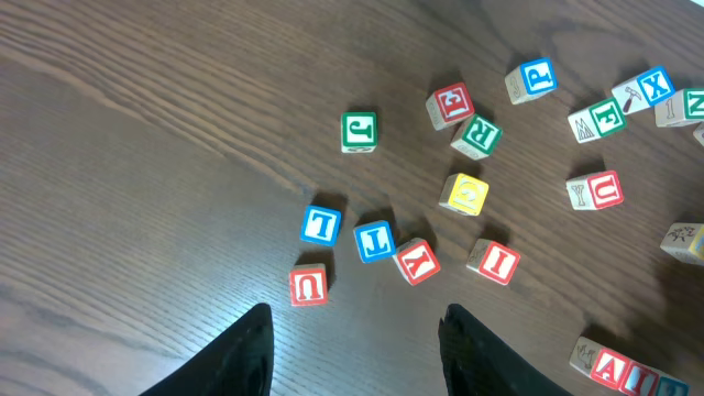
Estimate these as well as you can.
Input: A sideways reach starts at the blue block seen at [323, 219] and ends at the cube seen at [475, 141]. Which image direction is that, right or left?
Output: right
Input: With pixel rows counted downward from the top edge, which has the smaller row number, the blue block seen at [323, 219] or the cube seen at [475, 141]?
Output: the cube
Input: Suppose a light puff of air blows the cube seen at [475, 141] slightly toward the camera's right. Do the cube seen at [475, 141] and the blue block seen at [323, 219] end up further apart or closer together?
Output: further apart
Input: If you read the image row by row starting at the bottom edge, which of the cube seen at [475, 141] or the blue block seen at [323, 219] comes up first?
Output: the blue block
